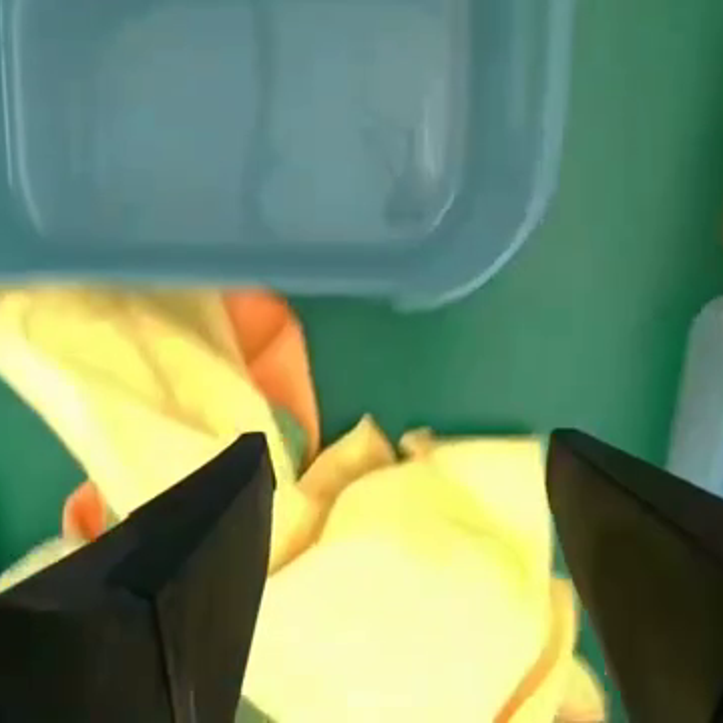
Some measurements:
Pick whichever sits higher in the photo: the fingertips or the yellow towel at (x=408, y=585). the fingertips
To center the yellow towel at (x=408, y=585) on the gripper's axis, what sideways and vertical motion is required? right 2 cm, down 14 cm
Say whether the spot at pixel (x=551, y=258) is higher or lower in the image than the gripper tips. higher
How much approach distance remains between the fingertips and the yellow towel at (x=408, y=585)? 14 cm
